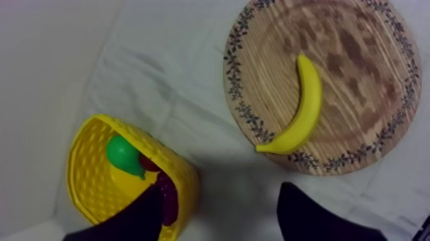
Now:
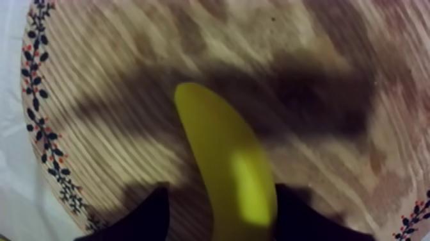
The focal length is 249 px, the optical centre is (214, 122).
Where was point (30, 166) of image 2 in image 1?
[201, 66]
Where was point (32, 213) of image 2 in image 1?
[181, 95]
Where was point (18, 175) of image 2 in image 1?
[186, 71]
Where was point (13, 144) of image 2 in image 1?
[194, 54]
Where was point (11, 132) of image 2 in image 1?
[196, 47]
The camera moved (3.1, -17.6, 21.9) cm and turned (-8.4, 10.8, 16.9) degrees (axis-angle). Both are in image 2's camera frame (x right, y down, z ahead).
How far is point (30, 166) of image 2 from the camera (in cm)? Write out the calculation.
Match in image 1: (201, 66)
Lens distortion: too large to triangulate
Depth: about 17.7 cm
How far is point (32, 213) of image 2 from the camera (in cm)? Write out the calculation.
Match in image 1: (181, 95)
Lens distortion: too large to triangulate
Depth: about 19.7 cm
